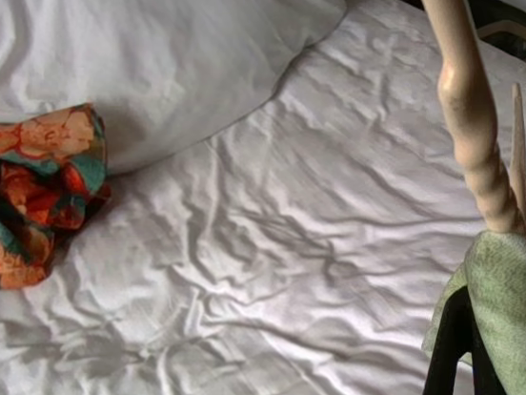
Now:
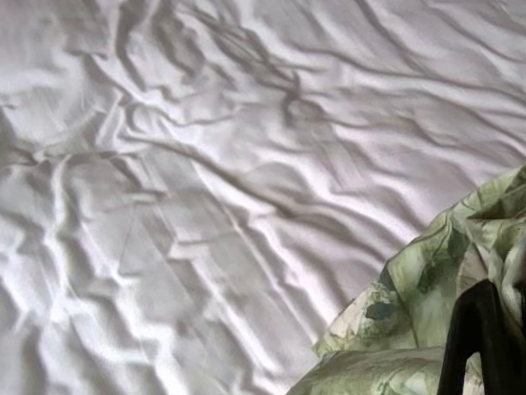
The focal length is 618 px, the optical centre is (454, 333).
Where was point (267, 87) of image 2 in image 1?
[309, 258]
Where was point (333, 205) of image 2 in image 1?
[379, 342]
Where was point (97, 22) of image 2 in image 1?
[172, 238]
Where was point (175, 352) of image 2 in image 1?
out of view
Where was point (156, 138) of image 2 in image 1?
[230, 319]
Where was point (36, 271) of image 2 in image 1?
out of view
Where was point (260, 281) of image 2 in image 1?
out of view
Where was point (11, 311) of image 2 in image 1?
out of view
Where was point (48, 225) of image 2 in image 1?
out of view
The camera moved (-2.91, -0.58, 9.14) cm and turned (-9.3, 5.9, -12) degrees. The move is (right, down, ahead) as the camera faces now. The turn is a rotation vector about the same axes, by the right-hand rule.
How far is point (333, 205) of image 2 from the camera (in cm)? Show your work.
In image 1: (379, 342)
Lens distortion: small
With the camera's turn undone = (379, 342) rotated by (9.3, -5.9, 12) degrees = (323, 218)
Parallax in y = 218 - 205 = 13 px
Pixels from centre = 218 - 333 = -115 px
Depth = (focal length × move down - pixels from centre × move ahead) / parallax = (618 × (-0.58) - (-115) × 9.14) / 13 = (-358.44 - (-1051.1)) / 13 = 692.66 / 13 = 53.3 cm
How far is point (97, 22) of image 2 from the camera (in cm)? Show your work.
In image 1: (172, 238)
Lens distortion: too large to triangulate
Depth by eye ≈ 62.5 cm
